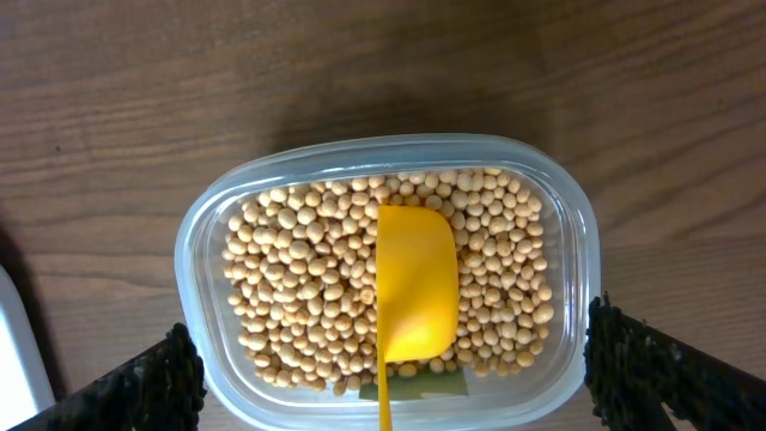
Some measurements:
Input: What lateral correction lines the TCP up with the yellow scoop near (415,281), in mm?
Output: right 14
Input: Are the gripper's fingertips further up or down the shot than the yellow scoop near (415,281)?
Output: down
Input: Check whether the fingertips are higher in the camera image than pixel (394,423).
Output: yes
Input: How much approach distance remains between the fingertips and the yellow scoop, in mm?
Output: 52
